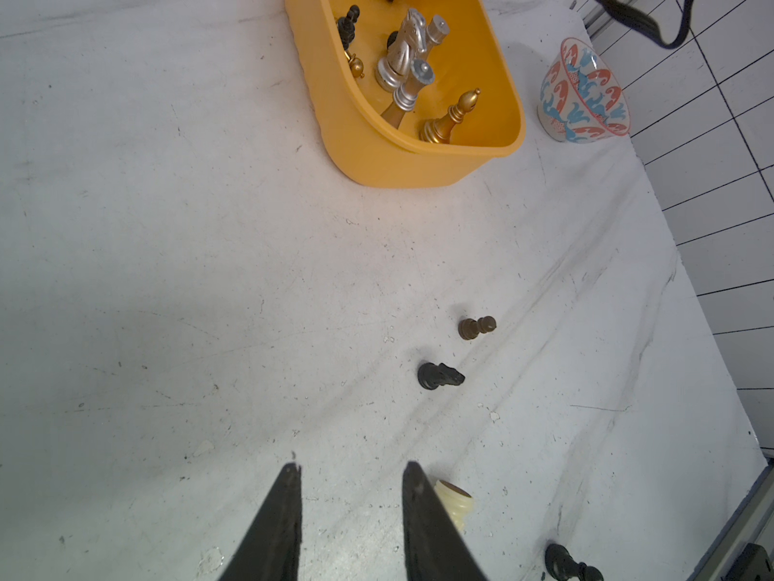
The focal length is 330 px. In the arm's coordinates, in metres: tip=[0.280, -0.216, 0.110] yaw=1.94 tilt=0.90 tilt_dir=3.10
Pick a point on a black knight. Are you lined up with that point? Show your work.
Black knight: at (439, 377)
Spot straight below the gripper: (265, 446)
Gap right in the image ≈ 0.107 m
Gap up in the image ≈ 0.037 m
Image right, in the arm's axes = (cos(yaw), sin(yaw)) = (cos(1.94), sin(1.94)) = (-0.361, 0.933)
Image up, in the arm's axes = (-sin(yaw), cos(yaw)) = (-0.933, -0.361)
Move = gap right × image right + gap up × image up = 0.107 × (-0.361, 0.933) + 0.037 × (-0.933, -0.361) = (-0.073, 0.086) m
Goal = tip + move = (0.280, -0.216) + (-0.073, 0.086) = (0.207, -0.130) m
Length of the move = √((-0.073)² + 0.086²) = 0.113 m
Lined up (within 0.02 m)? 0.113 ≥ 0.02, so no
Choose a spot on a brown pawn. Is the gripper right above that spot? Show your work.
Brown pawn: at (476, 326)
Spot straight below the gripper: (265, 446)
Gap right in the image ≈ 0.151 m
Gap up in the image ≈ 0.075 m
Image right, in the arm's axes = (cos(yaw), sin(yaw)) = (cos(1.94), sin(1.94)) = (-0.361, 0.933)
Image up, in the arm's axes = (-sin(yaw), cos(yaw)) = (-0.933, -0.361)
Move = gap right × image right + gap up × image up = 0.151 × (-0.361, 0.933) + 0.075 × (-0.933, -0.361) = (-0.124, 0.114) m
Goal = tip + move = (0.280, -0.216) + (-0.124, 0.114) = (0.156, -0.102) m
Length of the move = √((-0.124)² + 0.114²) = 0.168 m
Lined up (within 0.02 m)? 0.168 ≥ 0.02, so no
